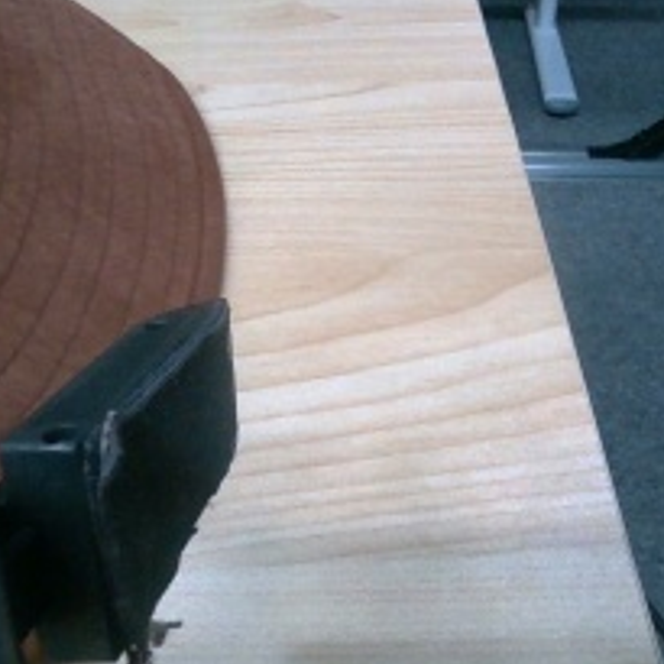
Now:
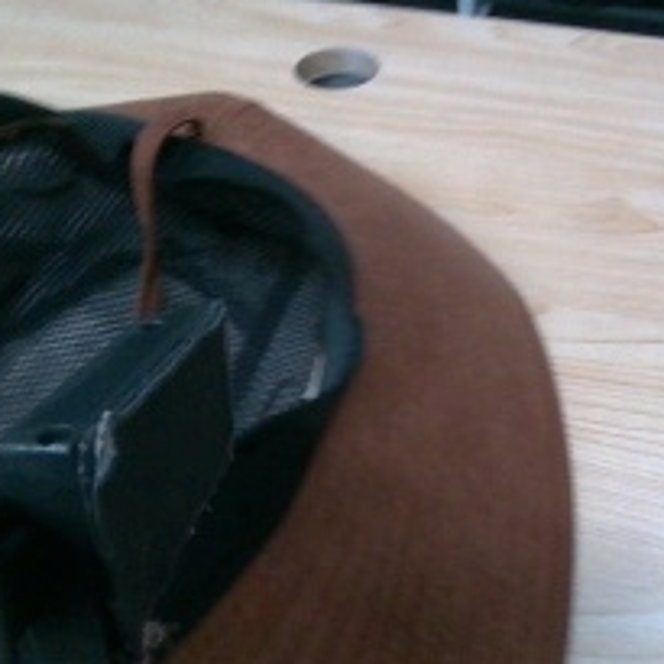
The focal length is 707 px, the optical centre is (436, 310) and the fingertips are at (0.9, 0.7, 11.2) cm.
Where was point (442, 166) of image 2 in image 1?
out of view
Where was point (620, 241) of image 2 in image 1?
[294, 31]
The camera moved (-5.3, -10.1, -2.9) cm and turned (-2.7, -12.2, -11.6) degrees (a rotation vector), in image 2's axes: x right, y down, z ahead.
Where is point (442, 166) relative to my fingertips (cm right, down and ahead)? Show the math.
Match in image 1: out of view, so can't triangulate
Estimated depth ≈ 35.3 cm
Right of the camera = (x - centre x) * depth / focal length = (442 - 436) * 35.3 / 707 = 0.3 cm
Down from the camera = (y - centre y) * depth / focal length = (166 - 310) * 35.3 / 707 = -7.2 cm
From the fingertips = (right, down, depth) - fingertips = (0.3, -7.2, 35.3) - (0.9, 0.7, 11.2) = (-0.6, -7.9, 24.1) cm
Is that point where the fingertips would close? no
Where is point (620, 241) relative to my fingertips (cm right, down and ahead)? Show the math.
Match in image 1: (294, 31)
Lens distortion: small
With the camera's turn undone = (294, 31) rotated by (2.7, 12.2, 11.6) degrees = (507, -13)
Shift in y = -13 - 241 = -254 px
Pixels from centre = -13 - 310 = -323 px
Depth = (focal length * move down - pixels from centre * move ahead) / shift = (707 * (-10.1) - (-323) * (-2.9)) / (-254) = (-7140.7 - 936.7) / (-254) = -8077.4 / (-254) = 31.8 cm
Right of the camera = (x - centre x) * depth / focal length = (620 - 436) * 31.8 / 707 = 8.3 cm
Down from the camera = (y - centre y) * depth / focal length = (241 - 310) * 31.8 / 707 = -3.1 cm
From the fingertips = (right, down, depth) - fingertips = (8.3, -3.1, 31.8) - (0.9, 0.7, 11.2) = (7.4, -3.8, 20.6) cm
Is that point where the fingertips would close? no
